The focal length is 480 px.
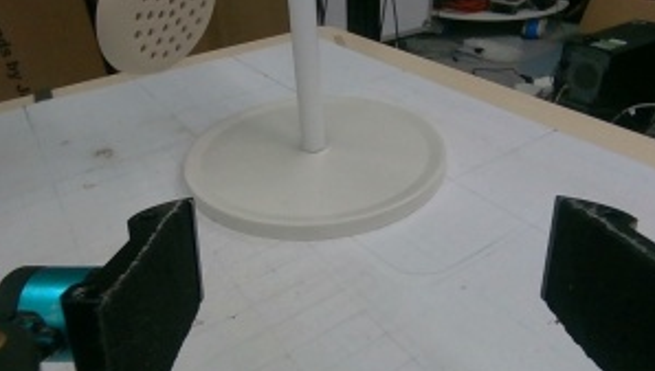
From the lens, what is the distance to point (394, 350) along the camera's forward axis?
0.764 feet

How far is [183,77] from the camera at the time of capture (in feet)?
1.945

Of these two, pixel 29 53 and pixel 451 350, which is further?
pixel 29 53

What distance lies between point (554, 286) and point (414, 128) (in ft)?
1.065

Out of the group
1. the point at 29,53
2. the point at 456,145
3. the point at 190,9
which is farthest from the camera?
the point at 29,53

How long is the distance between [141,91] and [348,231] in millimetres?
369

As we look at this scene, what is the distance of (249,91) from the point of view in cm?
53.9

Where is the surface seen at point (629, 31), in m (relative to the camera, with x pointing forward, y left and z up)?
(1.571, -0.978, 0.497)

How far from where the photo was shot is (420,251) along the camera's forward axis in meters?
0.295

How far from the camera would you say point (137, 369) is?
0.071 metres

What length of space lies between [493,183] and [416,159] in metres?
0.059

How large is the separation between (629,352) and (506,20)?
305.4 cm

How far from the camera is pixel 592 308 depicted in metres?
0.085

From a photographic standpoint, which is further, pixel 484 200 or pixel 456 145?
pixel 456 145

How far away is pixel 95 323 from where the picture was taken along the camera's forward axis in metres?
0.064

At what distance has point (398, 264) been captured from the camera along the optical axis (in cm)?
28.6

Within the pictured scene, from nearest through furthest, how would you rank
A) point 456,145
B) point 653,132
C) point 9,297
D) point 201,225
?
1. point 9,297
2. point 201,225
3. point 456,145
4. point 653,132

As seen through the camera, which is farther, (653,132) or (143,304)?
(653,132)

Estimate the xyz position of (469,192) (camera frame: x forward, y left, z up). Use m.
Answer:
(0.347, -0.102, -0.005)

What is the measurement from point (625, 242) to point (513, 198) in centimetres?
27.2

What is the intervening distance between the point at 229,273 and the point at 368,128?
191 mm

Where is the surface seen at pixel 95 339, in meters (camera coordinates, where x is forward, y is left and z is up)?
(0.064, 0.032, -0.021)

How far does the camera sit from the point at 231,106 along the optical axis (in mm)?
506
